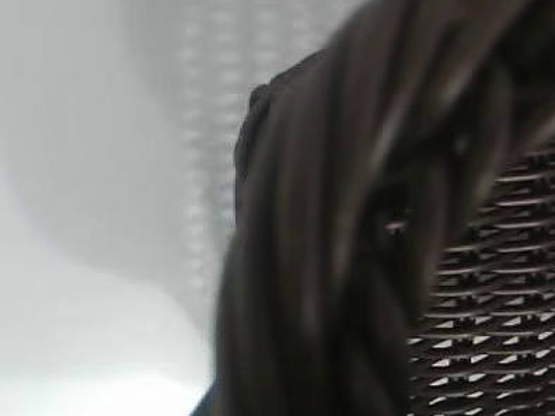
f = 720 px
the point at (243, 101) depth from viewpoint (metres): 0.213
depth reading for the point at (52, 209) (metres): 0.205
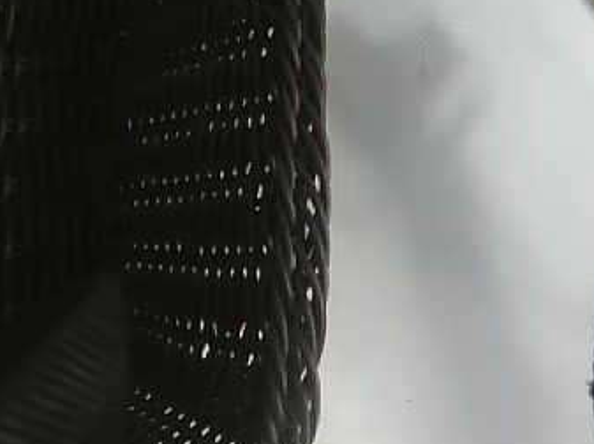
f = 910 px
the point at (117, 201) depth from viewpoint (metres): 0.342
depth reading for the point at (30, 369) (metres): 0.097
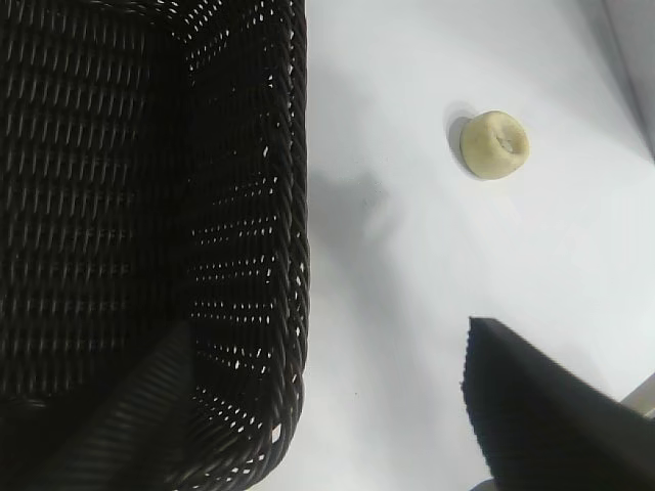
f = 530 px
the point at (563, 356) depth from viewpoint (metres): 0.590
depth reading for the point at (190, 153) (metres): 0.367
